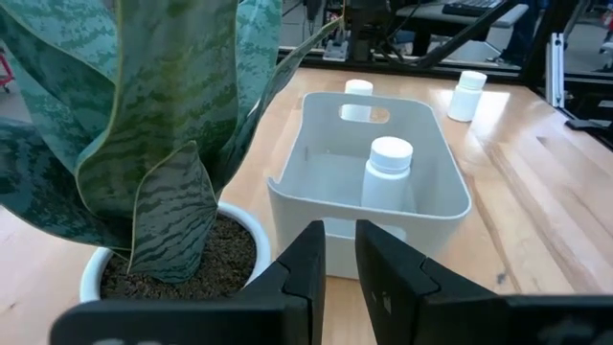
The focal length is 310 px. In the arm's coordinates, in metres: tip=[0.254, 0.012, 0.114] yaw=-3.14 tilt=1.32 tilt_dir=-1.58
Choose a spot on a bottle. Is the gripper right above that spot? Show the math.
Bottle: at (469, 89)
Where the gripper would land: below the image
Error right in the image: about 0.233 m
Error up in the image: about 0.374 m
Image right, in the arm's axes = (cos(yaw), sin(yaw)) = (cos(-3.14), sin(-3.14)) = (-1.000, -0.002)
Image up, in the arm's axes = (-sin(yaw), cos(yaw)) = (0.002, -1.000)
Move = error right * image right + error up * image up = 0.233 * (-1.000, -0.002) + 0.374 * (0.002, -1.000) = (-0.232, -0.374) m
New position = tip + move = (0.254, 0.012) + (-0.232, -0.374) = (0.022, -0.362) m
Length of the move = sqrt((-0.232)^2 + (-0.374)^2) = 0.440 m
Lined up (within 0.02 m)? 0.440 >= 0.02, so no
